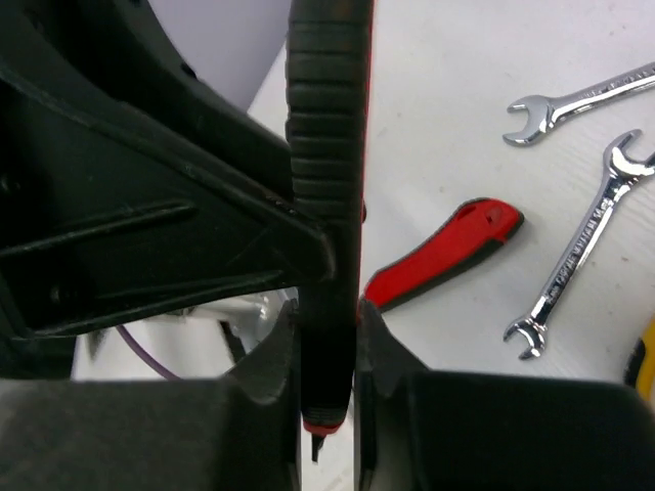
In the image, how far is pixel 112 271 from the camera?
10.9cm

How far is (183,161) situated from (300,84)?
3.3 cm

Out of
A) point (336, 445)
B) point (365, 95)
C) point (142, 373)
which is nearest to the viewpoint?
point (365, 95)

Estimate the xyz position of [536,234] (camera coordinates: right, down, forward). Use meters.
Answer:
(0.132, -0.009, 0.259)

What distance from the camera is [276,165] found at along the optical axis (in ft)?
0.431

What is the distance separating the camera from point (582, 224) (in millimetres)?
240

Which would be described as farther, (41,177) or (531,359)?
(531,359)

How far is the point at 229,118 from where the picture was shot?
0.132 metres

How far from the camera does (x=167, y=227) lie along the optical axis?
10.2cm

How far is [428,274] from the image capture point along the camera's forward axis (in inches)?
11.56

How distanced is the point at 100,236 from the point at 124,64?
6.0 cm

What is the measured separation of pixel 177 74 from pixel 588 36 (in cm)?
26.3

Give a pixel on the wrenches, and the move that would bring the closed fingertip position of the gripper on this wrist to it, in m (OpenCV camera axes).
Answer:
[568, 266], offset (0.144, -0.012, 0.092)

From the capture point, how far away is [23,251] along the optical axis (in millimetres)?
100

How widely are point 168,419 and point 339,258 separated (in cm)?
7.0

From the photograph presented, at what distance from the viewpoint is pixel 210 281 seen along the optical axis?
10.5 cm

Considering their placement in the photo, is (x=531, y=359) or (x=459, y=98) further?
(x=459, y=98)

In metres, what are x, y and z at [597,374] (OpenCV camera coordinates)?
(0.148, 0.071, 0.222)
